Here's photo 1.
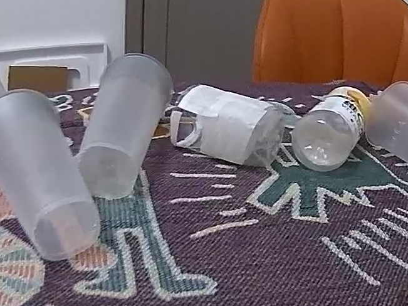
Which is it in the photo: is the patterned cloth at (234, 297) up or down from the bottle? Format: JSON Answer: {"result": "down"}
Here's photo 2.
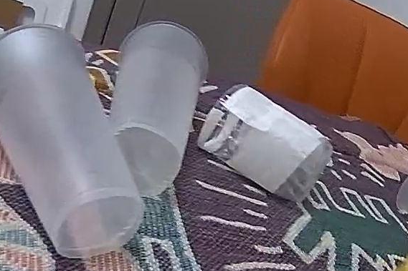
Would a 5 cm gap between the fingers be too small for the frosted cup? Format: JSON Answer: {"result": true}
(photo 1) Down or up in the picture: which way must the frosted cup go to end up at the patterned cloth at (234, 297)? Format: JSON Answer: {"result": "down"}
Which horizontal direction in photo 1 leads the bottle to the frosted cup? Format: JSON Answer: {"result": "left"}
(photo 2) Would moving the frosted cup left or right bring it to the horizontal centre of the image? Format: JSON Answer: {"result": "right"}
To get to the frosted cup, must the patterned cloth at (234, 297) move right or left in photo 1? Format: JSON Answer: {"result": "left"}
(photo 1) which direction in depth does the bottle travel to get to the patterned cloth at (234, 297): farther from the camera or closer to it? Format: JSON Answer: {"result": "closer"}
